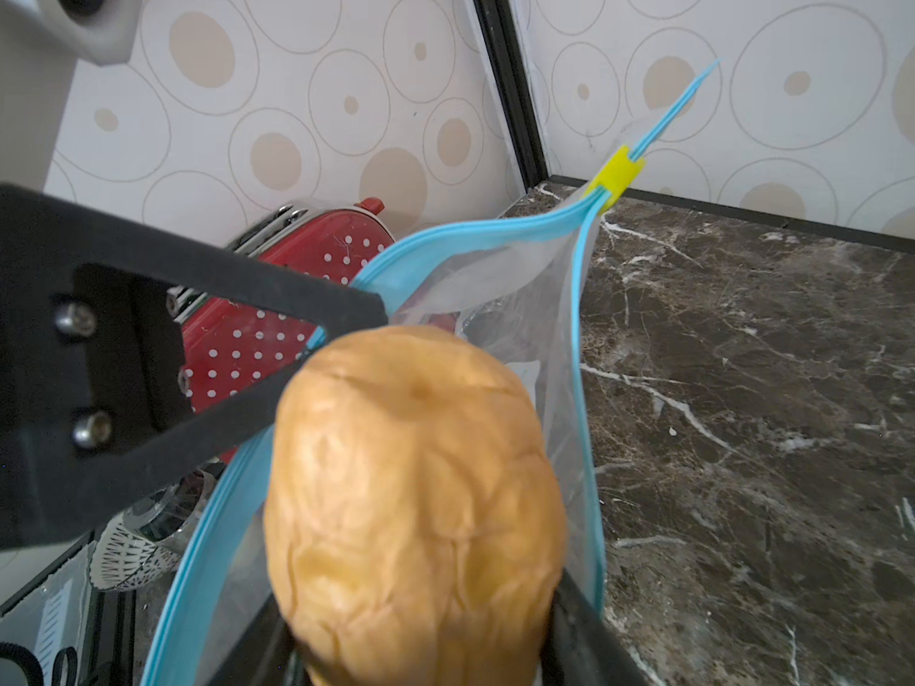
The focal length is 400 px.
To center the gripper's aim on the wrinkly tan potato at (x=411, y=497), which vertical direction in the camera picture? up
